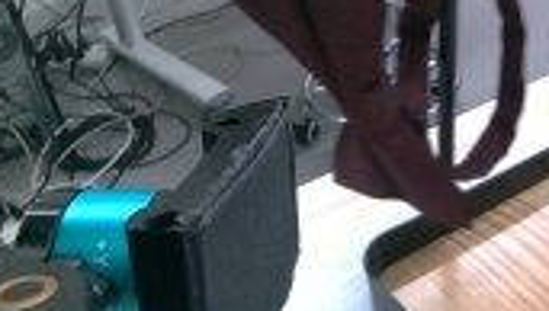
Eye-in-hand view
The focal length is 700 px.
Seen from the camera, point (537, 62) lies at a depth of 167.0 centimeters.
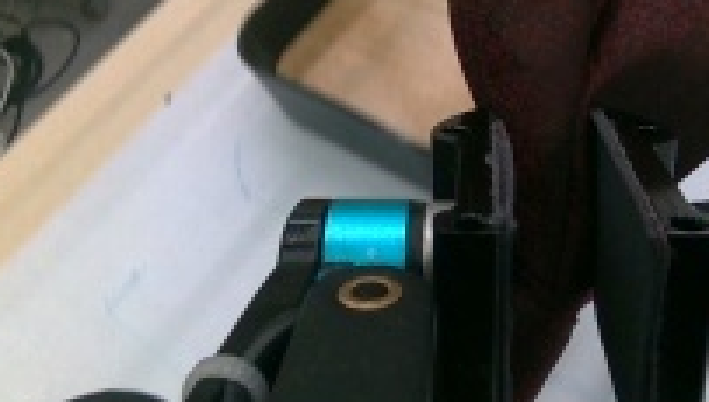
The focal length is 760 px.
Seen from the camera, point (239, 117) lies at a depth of 26.1 centimeters.
